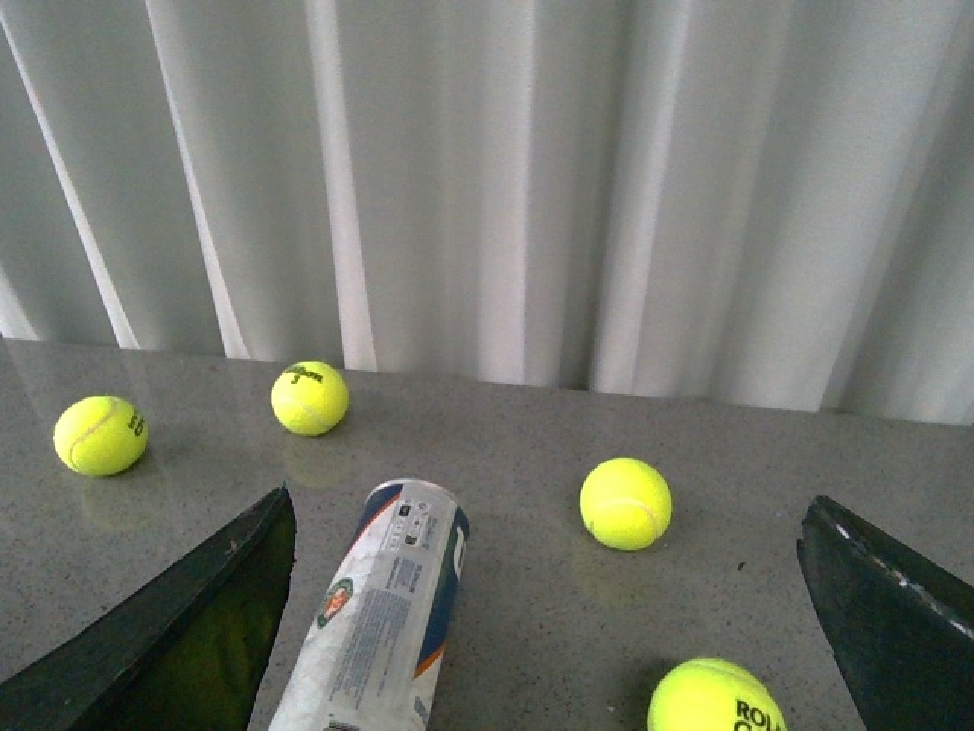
Lining my fingers up with the yellow Wilson ball @ x=624, y=501 takes a sideways move of 0.088 m to the right.
The move that takes the tool tip to the can @ x=370, y=658, in its own frame, is 0.067 m to the left, 0.204 m down and 0.113 m forward.
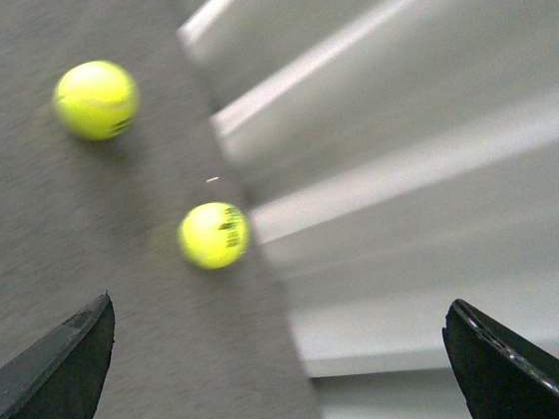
Lining my fingers up with the yellow Wilson ball @ x=214, y=230 takes a sideways move of 0.036 m to the left.
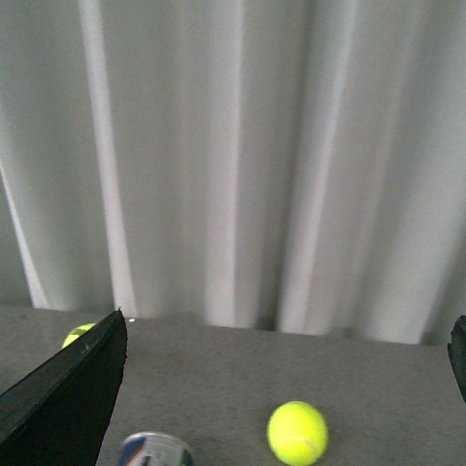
Lining my fingers up with the yellow ball @ x=296, y=426 takes a sideways move of 0.041 m to the right.
